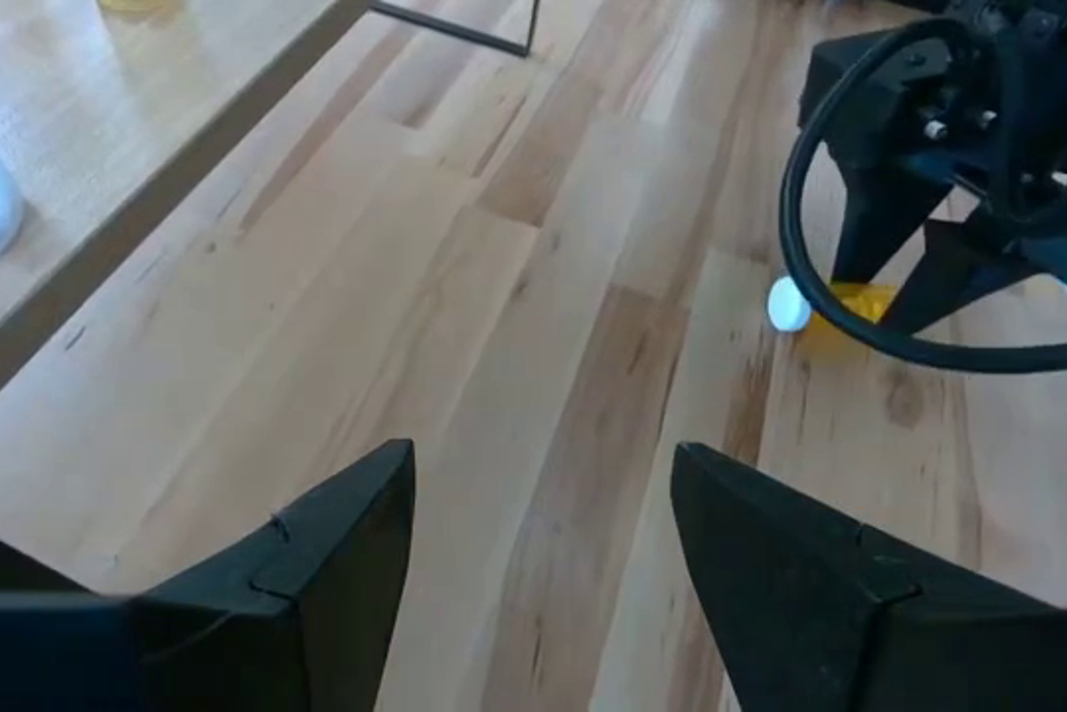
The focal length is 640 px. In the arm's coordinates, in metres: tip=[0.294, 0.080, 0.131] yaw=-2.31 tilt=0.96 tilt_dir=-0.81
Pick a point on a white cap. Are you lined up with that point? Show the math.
White cap: pixel (785, 309)
Spot straight below the gripper: (489, 647)
Error right in the image ≈ 0.147 m
Error up in the image ≈ 0.157 m
Image right, in the arm's axes = (cos(yaw), sin(yaw)) = (cos(-2.31), sin(-2.31)) = (-0.674, -0.739)
Image up, in the arm's axes = (-sin(yaw), cos(yaw)) = (0.739, -0.674)
Move = error right × image right + error up × image up = 0.147 × (-0.674, -0.739) + 0.157 × (0.739, -0.674) = (0.017, -0.214) m
Goal = tip + move = (0.294, 0.080) + (0.017, -0.214) = (0.311, -0.134) m
Distance to move = √(0.017² + (-0.214)²) = 0.215 m
Lined up (within 0.02 m)? 0.215 ≥ 0.02, so no
